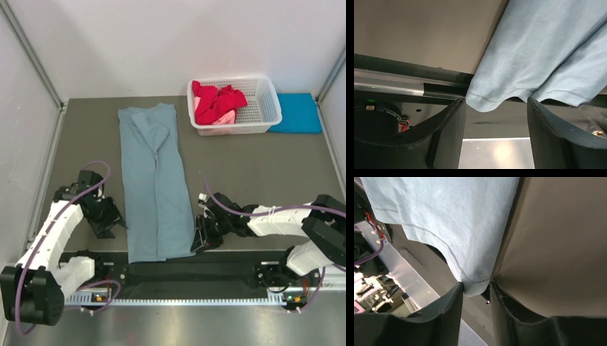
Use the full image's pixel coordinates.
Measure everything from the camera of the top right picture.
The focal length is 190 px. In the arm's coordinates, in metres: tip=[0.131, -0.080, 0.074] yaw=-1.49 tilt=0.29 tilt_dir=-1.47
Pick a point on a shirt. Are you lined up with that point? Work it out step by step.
Shirt: at (555, 32)
Going straight down, the gripper lands at: (476, 46)
Error right in the picture ~ 0.084 m
Error up in the picture ~ 0.001 m
Picture right, in the arm's axes = (cos(yaw), sin(yaw)) = (cos(-1.49), sin(-1.49)) = (0.081, -0.997)
Picture up, in the arm's axes = (-sin(yaw), cos(yaw)) = (0.997, 0.081)
Move = error right * picture right + error up * picture up = 0.084 * (0.081, -0.997) + 0.001 * (0.997, 0.081) = (0.008, -0.084) m
New position = tip + move = (0.131, -0.080) + (0.008, -0.084) = (0.139, -0.164) m
Length of the move = sqrt(0.008**2 + (-0.084)**2) = 0.084 m
Lined up (within 0.02 m)? 0.084 >= 0.02, so no
